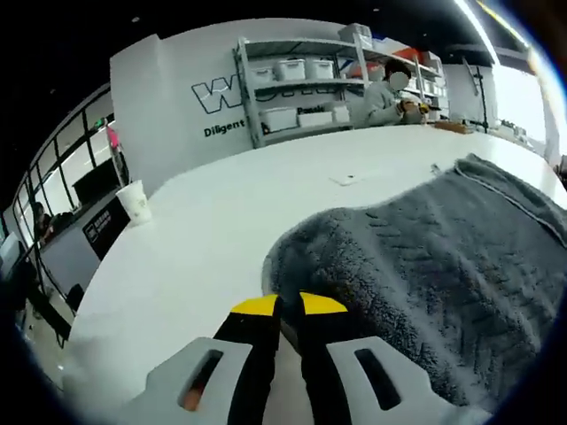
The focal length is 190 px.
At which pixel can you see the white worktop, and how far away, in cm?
(204, 239), 21.8 cm

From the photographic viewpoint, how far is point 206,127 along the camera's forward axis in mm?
2055

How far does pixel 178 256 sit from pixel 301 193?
193 mm

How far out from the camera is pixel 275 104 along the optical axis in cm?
224.0

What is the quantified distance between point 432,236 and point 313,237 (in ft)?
0.373

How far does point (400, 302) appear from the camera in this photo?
0.302 ft

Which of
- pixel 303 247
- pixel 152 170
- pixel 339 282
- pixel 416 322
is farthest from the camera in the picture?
pixel 152 170

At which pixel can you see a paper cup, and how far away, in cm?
(135, 200), 29.7 cm

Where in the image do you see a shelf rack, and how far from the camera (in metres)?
(301, 80), 1.620 metres

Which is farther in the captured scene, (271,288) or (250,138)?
(250,138)

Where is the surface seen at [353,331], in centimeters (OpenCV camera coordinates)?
(2.8, 5.0, 6.4)

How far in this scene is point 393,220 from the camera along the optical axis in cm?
16.9

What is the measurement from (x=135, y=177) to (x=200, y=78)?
1.495m

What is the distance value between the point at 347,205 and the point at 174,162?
2403 mm

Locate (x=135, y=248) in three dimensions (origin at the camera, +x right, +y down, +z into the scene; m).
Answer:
(-0.246, 0.059, 0.229)

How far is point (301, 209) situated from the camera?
0.779 feet

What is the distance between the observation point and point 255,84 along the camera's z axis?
1.668 m

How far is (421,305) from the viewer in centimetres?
8.7

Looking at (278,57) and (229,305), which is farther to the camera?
(278,57)

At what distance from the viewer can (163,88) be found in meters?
1.567

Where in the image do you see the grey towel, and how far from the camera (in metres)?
(425,274), 0.104 metres
